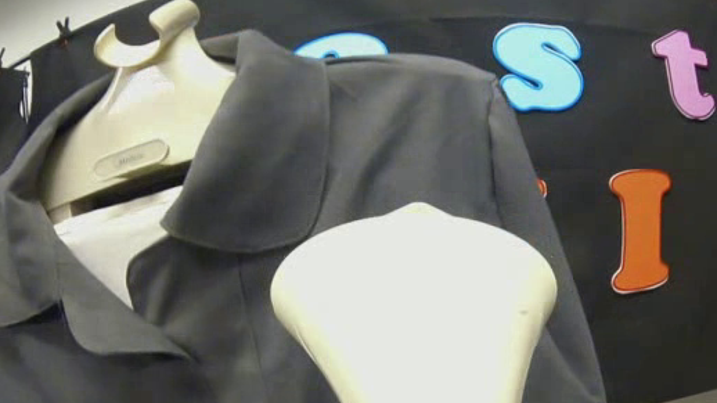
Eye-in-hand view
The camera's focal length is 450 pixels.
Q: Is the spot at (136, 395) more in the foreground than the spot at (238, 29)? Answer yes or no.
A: Yes.
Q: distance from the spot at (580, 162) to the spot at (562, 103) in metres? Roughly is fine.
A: Around 0.16 m.
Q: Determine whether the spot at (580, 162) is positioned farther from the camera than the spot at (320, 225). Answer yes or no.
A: Yes.
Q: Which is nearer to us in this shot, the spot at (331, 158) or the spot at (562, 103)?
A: The spot at (331, 158).
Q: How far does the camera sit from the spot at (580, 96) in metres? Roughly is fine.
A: Around 0.94 m.
